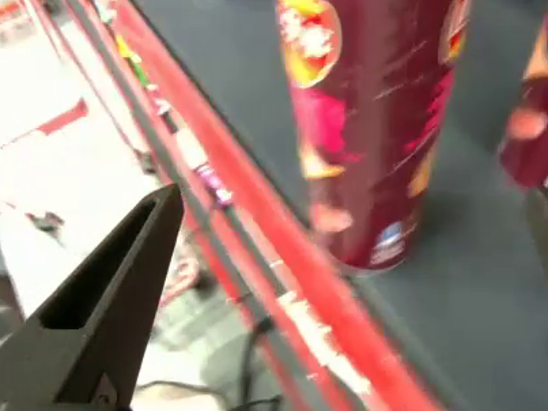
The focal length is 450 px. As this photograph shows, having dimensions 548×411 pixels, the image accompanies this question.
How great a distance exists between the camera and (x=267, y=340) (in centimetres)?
115.5

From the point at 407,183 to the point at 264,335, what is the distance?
1.034m

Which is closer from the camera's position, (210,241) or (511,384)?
(511,384)

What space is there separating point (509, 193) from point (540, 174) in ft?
0.082

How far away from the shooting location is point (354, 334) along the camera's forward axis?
0.260m

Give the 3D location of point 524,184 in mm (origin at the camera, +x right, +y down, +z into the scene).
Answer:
(165, -14, 282)

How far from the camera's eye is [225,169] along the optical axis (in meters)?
0.361

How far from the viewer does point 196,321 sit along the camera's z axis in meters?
1.248

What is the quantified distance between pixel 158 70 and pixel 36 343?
1.316 feet

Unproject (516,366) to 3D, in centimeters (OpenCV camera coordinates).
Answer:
(12.8, 8.6, 22.4)

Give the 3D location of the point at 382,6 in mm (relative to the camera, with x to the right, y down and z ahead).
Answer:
(31, -56, 125)

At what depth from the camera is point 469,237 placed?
0.889 feet

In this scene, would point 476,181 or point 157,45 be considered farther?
point 157,45

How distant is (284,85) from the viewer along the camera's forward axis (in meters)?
0.382

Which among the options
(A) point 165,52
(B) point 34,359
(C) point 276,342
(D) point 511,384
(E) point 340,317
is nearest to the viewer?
(B) point 34,359

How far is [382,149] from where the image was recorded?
174 millimetres

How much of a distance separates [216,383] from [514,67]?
3.368ft

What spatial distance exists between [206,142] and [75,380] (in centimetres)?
31.8

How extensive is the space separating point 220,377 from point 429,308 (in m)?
0.996

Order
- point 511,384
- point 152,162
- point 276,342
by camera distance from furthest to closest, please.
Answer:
point 152,162, point 276,342, point 511,384

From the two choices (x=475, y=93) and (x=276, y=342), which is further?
(x=276, y=342)

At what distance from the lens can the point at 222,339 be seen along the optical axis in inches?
47.35

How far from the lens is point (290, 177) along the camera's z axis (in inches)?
12.60
